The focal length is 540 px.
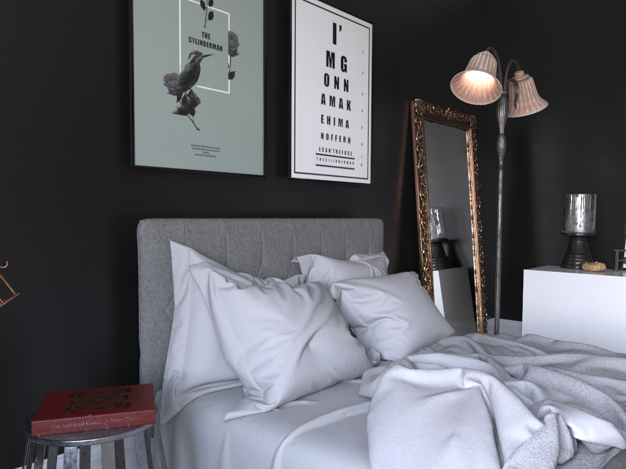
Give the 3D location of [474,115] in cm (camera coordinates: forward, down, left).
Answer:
(482, -116, -143)

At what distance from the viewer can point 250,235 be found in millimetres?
2732

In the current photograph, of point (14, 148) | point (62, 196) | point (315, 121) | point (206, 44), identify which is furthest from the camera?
point (315, 121)

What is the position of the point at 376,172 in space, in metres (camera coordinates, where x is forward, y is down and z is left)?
(3.78, -0.51, -0.45)

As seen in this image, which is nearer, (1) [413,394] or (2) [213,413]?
(1) [413,394]

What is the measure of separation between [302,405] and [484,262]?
347 centimetres

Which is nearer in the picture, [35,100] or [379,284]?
[35,100]

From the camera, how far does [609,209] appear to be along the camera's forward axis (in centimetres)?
458

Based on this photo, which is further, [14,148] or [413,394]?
[14,148]

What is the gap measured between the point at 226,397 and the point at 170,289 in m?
0.55

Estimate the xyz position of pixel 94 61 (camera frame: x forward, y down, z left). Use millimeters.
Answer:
(2269, -768, 915)

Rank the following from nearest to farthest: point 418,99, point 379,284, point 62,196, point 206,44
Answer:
point 62,196 → point 206,44 → point 379,284 → point 418,99

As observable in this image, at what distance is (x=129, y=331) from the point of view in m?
2.44

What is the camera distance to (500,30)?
5148 millimetres

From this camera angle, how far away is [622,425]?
1656 mm

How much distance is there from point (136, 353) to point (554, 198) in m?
3.93

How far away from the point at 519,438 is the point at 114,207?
5.97 feet

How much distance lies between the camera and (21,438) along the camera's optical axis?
212cm

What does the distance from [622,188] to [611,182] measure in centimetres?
10

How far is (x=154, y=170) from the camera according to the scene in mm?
2500

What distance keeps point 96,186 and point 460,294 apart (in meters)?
3.09

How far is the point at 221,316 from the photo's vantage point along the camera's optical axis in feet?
7.30

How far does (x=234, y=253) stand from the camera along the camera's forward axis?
8.69 ft
